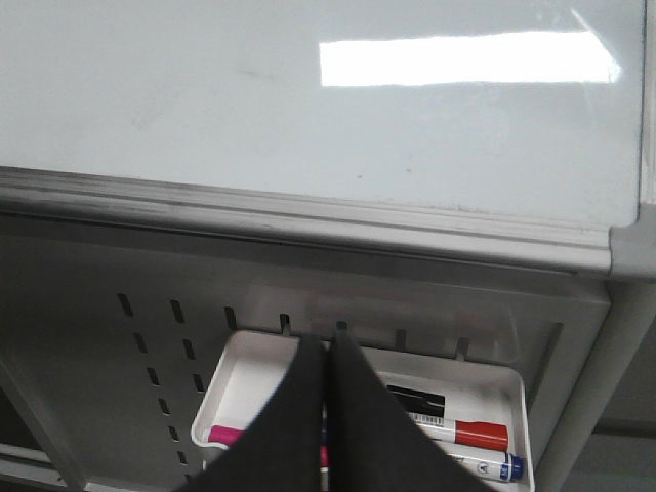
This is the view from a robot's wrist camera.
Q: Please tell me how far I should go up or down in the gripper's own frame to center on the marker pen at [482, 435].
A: Shift 15.8 centimeters down.
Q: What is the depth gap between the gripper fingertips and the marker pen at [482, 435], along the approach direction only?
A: 15.3 centimeters more.
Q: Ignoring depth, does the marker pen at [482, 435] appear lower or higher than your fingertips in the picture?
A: The marker pen at [482, 435] is lower in the picture.
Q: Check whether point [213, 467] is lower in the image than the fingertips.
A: Yes.
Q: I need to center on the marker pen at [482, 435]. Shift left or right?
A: That's right.
